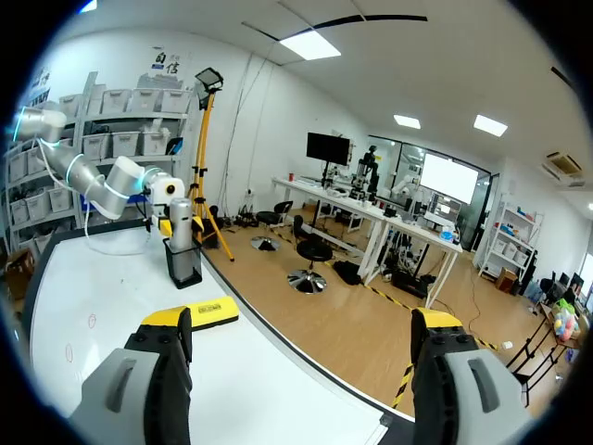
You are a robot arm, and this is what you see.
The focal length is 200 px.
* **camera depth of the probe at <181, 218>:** 33.4 cm
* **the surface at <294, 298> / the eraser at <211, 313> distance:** 132.9 cm
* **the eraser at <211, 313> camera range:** 30.7 cm
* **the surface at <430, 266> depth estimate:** 273.4 cm
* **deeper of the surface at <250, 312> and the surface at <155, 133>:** the surface at <155, 133>
